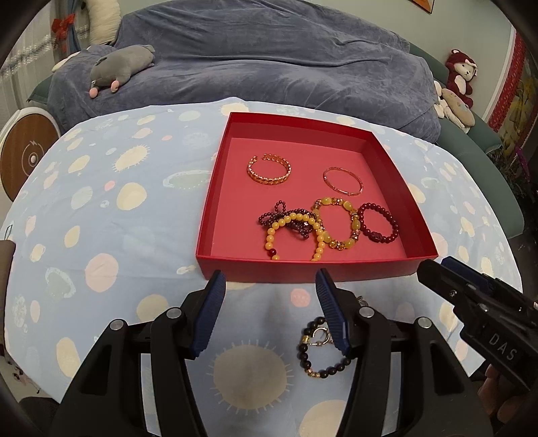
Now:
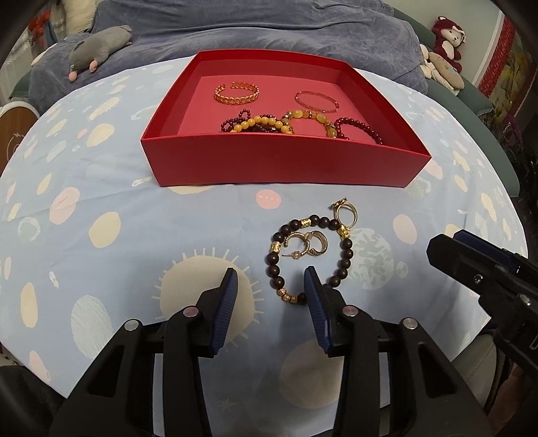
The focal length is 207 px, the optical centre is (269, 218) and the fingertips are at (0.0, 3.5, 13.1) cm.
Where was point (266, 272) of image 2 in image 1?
[297, 357]
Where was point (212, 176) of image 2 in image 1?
[254, 278]
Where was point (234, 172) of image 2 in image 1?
[274, 278]
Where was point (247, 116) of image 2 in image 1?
[283, 210]
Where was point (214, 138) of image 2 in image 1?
[260, 262]
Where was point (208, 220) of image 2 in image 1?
[251, 315]
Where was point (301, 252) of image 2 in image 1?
[323, 342]
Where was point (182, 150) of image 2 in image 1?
[233, 266]
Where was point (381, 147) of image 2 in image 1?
[397, 261]
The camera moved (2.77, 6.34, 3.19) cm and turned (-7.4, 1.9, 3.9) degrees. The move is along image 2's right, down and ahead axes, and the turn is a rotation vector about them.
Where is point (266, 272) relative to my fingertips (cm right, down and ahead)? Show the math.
Match in image 1: (297, 357)
Lens distortion: too large to triangulate
Depth by eye ≈ 13.0 cm
Right of the camera = (x − centre x) × depth / focal length = (266 − 269) × 13.0 / 207 = -0.2 cm
Down from the camera = (y − centre y) × depth / focal length = (272 − 218) × 13.0 / 207 = 3.4 cm
Offset = (right, down, depth) − fingertips = (-0.2, 3.4, 13.0) − (0.0, 3.5, 13.1) = (-0.2, -0.1, -0.1) cm
Between the fingers? yes
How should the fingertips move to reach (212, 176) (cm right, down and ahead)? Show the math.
Match in image 1: (254, 278)
Lens distortion: small
With the camera's turn undone = (254, 278) rotated by (7.4, -1.9, -3.9) degrees = (251, 251)
Disparity in y = 251 − 176 = 75 px
Pixels from centre = 251 − 218 = 33 px
Depth = (focal length × move down − pixels from centre × move ahead) / disparity = (207 × 6.34 − 33 × 3.19) / 75 = (1312.38 − 105.27) / 75 = 1207.11 / 75 = 16.1 cm
Right of the camera ≈ -4.6 cm
Down from the camera ≈ -3.4 cm
Offset = (right, down, depth) − fingertips = (-4.6, -3.4, 16.1) − (0.0, 3.5, 13.1) = (-4.6, -6.9, 3.0) cm
Between the fingers? no
